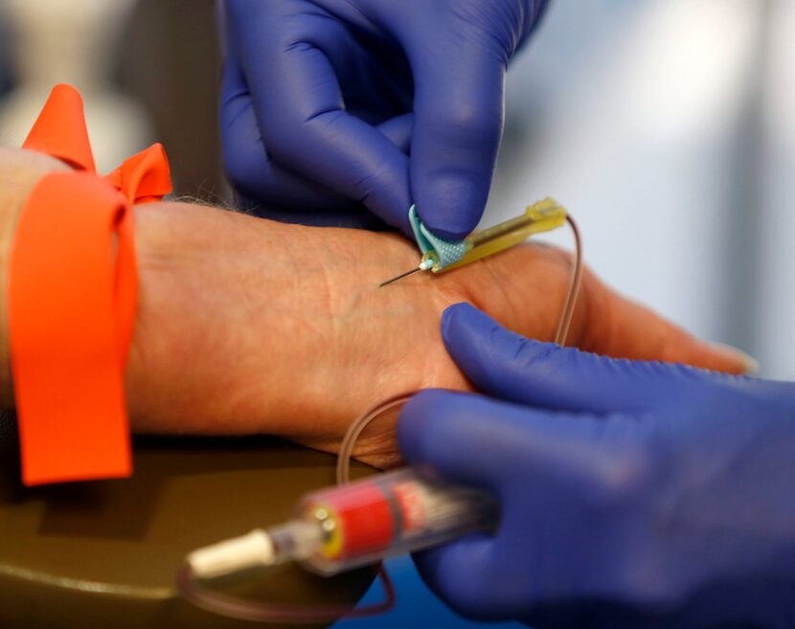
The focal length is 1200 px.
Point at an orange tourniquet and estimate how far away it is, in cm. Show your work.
Location: (77, 301)
Edge pixels: (68, 479), (79, 97)
Apparent span = sqrt((79 - 68)^2 + (479 - 97)^2) = 382 px
Real span ≈ 9.4 cm
Depth = focal length * real span / apparent span = 1200 * 9.4 / 382 = 29.5 cm
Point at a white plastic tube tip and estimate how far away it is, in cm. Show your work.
Location: (232, 555)
Edge pixels: (191, 567), (272, 544)
Apparent span = sqrt((272 - 191)^2 + (567 - 544)^2) = 84 px
Real span ≈ 1.8 cm
Depth = focal length * real span / apparent span = 1200 * 1.8 / 84 = 25.7 cm
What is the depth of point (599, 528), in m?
0.296
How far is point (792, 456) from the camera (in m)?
0.316
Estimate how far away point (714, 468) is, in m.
0.306
